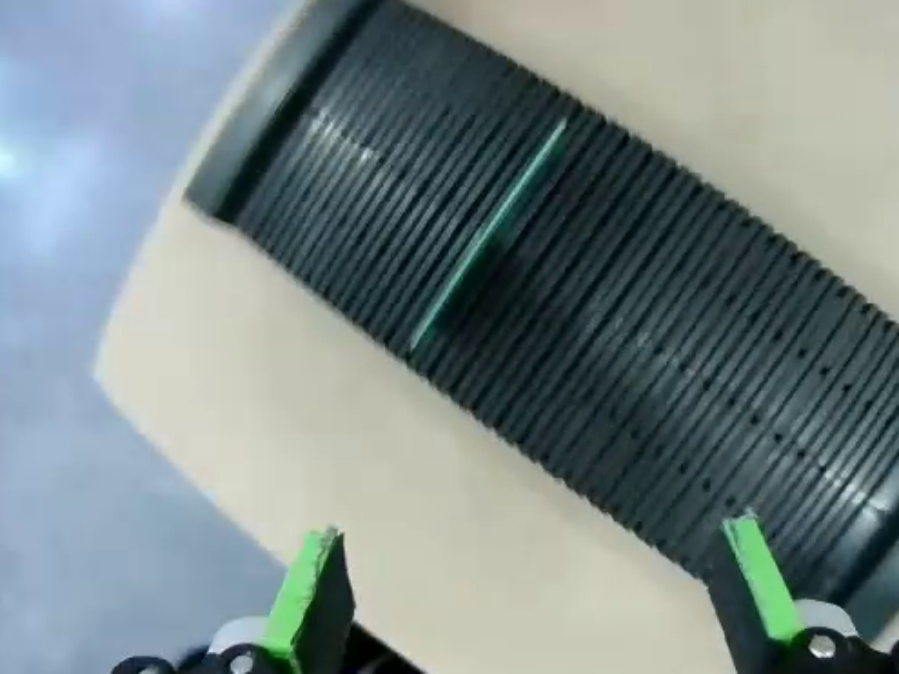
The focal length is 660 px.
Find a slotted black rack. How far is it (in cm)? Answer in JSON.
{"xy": [647, 338], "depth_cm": 34.3}
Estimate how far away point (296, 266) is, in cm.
37.3
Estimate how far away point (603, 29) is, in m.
0.364
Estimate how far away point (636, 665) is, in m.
0.361
